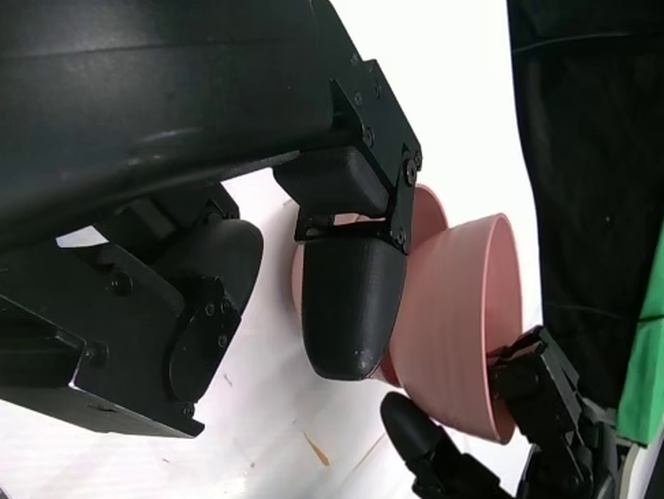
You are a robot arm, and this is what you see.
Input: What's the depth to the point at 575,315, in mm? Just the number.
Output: 1000
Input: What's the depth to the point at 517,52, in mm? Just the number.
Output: 848
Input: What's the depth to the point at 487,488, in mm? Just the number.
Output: 280
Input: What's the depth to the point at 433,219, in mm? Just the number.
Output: 336
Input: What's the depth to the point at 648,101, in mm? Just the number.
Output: 772
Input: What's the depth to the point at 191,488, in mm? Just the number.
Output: 303
